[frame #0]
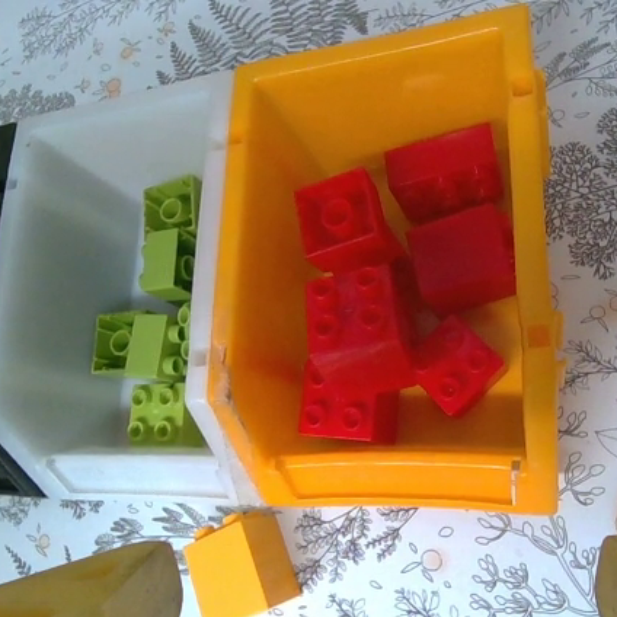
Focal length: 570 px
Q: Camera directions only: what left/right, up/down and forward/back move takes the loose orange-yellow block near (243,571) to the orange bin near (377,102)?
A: right by 0.057 meters; up by 0.197 meters; back by 0.002 meters
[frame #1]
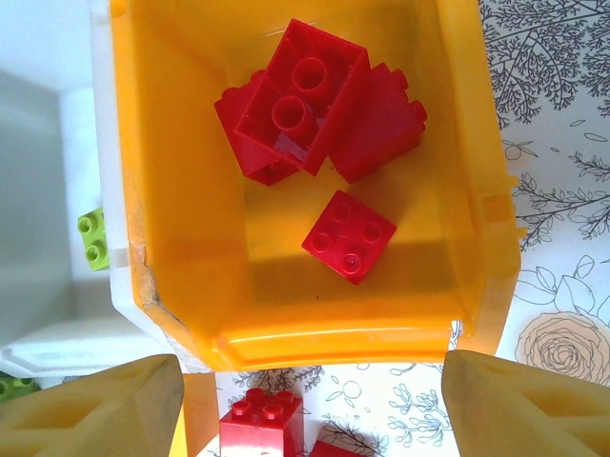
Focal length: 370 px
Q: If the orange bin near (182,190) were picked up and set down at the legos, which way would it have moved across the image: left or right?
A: right
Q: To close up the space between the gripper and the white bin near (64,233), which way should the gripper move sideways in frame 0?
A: left
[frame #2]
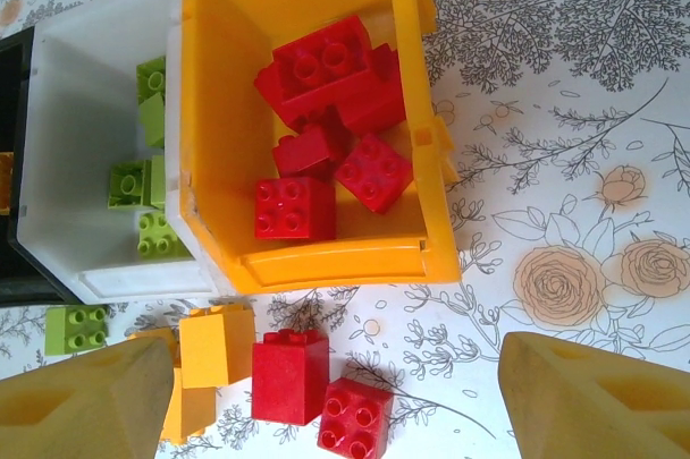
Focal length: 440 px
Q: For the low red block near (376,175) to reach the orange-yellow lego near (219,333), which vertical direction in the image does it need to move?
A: down
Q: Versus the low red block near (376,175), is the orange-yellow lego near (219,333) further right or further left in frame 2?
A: left
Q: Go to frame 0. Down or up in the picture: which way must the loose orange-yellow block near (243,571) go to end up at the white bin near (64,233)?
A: up
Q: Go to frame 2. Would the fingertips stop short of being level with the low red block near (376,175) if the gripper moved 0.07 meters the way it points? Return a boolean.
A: true
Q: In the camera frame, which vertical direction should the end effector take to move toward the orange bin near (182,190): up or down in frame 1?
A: up
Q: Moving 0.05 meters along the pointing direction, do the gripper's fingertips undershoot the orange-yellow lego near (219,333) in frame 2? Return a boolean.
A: true
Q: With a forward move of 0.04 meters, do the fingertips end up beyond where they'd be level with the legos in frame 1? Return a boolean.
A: false
